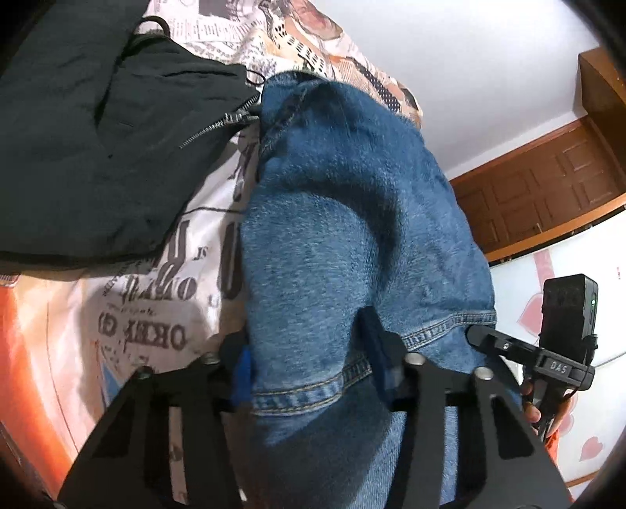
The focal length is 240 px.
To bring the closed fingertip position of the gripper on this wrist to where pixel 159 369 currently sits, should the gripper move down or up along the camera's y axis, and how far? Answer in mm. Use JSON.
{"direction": "down", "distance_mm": 26}

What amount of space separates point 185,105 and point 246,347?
4.89 inches

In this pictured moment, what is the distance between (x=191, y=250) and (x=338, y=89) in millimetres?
125

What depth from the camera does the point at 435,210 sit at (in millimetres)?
116

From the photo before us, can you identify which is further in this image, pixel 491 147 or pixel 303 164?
pixel 491 147

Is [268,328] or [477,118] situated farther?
[477,118]

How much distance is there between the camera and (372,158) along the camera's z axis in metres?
0.094

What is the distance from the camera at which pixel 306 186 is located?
10.3 cm

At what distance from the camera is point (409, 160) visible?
0.106 m

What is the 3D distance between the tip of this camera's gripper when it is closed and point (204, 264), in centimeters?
7.1

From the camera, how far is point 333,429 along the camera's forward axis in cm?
7.8

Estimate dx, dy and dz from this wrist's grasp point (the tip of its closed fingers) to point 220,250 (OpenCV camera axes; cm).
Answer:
(-5.7, -3.6, 1.2)

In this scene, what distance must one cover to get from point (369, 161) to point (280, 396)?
10.0 cm

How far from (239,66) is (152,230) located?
16.6 centimetres

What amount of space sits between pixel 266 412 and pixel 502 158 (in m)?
2.352

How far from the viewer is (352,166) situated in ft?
0.309

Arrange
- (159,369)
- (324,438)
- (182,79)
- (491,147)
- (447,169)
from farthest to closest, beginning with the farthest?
(447,169), (491,147), (182,79), (159,369), (324,438)

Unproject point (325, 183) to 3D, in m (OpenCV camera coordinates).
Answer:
(0.006, -0.030, 0.100)

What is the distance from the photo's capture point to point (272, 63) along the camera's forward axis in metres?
0.194

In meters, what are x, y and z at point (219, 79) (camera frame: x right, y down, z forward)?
(-0.068, -0.126, 0.131)

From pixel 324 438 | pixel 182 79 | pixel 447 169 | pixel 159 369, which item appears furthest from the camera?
pixel 447 169

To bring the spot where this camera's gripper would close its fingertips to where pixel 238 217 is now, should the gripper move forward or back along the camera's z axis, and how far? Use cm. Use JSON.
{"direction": "forward", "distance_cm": 2.2}

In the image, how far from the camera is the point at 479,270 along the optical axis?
0.462 feet

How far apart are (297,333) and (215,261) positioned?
0.078 meters

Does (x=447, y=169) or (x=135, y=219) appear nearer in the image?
(x=135, y=219)

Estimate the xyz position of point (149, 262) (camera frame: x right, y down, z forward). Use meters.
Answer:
(-0.106, 0.006, 0.129)

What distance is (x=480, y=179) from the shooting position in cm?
165.6
